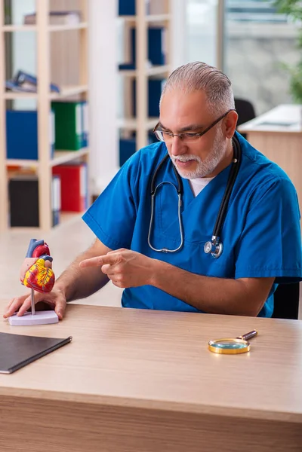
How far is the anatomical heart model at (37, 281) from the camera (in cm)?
179.9
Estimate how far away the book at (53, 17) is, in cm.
556.6
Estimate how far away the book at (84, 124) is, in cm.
591.4
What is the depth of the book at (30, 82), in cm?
530.5
